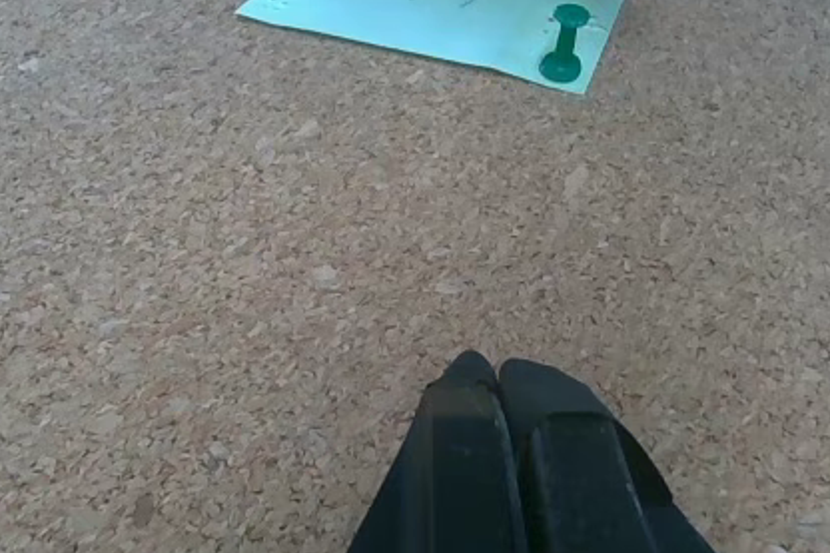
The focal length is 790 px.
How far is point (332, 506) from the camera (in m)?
0.10
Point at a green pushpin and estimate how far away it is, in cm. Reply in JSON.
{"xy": [559, 66], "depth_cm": 15.5}
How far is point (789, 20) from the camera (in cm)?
16.8
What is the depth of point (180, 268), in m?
0.12
